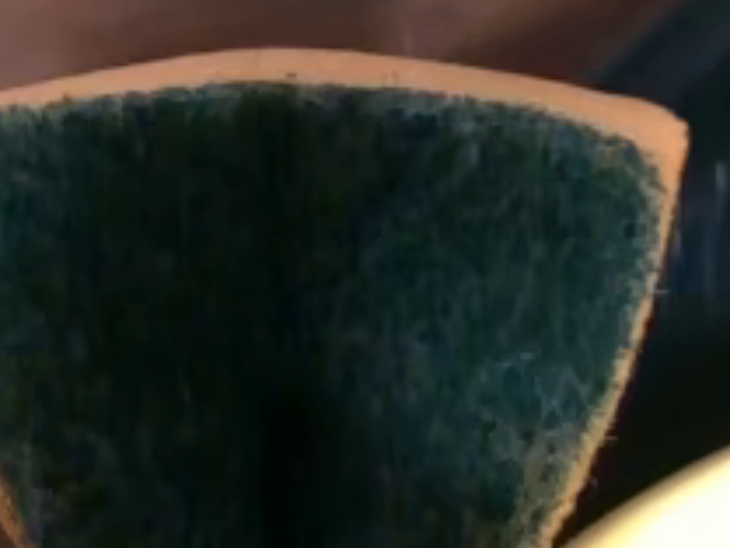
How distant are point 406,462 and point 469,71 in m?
0.09

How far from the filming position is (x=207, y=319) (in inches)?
2.79

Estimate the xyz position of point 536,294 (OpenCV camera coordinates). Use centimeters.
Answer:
(1.1, 0.1, 7.4)

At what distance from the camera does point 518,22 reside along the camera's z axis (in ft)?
0.51

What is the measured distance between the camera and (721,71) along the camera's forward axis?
0.14 m

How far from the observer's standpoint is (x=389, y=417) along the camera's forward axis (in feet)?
0.23

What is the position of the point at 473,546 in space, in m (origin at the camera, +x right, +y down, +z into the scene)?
(0.007, 0.018, 0.073)

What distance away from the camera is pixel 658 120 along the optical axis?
137mm

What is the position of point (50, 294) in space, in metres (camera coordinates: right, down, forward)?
(-0.020, 0.001, 0.071)

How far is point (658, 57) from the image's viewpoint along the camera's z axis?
0.14 m

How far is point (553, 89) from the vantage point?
0.15 metres

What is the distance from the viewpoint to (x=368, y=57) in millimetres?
154

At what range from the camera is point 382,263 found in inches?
2.85
